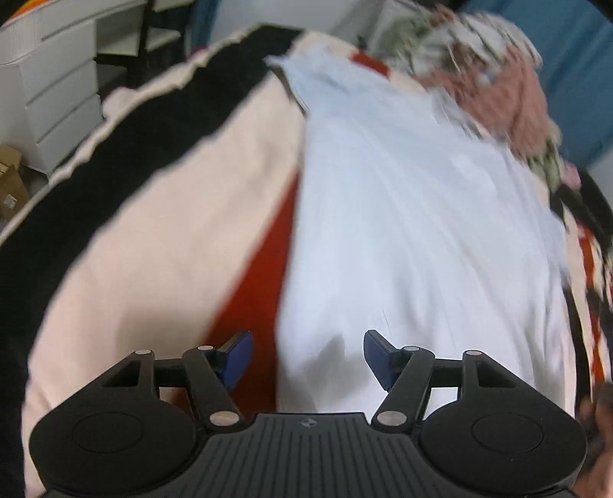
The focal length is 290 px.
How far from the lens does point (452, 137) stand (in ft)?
1.491

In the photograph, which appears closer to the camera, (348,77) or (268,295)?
(268,295)

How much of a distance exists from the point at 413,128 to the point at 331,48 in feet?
0.854

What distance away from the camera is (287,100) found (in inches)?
13.04

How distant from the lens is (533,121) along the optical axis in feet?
2.730

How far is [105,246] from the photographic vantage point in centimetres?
17.8

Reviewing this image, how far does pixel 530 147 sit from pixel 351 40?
1027 millimetres

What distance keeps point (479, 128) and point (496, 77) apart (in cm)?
63.2

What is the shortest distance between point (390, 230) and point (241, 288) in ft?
0.534

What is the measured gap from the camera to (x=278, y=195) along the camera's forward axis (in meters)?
0.257

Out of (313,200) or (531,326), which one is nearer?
(313,200)

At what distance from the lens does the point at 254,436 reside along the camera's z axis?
0.055 metres

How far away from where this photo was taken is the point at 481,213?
1.213ft

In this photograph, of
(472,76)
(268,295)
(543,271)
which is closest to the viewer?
(268,295)

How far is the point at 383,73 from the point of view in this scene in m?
0.489

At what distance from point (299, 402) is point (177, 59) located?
1672mm

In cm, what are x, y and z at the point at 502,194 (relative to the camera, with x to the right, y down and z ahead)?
(35.7, -13.6, 42.9)

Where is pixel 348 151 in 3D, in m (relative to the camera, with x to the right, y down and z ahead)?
(0.044, -0.136, 0.311)

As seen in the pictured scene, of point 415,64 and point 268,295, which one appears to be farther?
point 415,64

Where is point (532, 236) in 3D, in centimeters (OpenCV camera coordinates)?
(41.8, -6.0, 41.5)

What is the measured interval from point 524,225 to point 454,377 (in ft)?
1.629

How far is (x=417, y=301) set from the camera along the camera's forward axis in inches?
9.91

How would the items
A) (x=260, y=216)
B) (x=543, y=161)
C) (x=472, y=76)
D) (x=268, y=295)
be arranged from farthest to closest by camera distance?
(x=543, y=161)
(x=472, y=76)
(x=260, y=216)
(x=268, y=295)
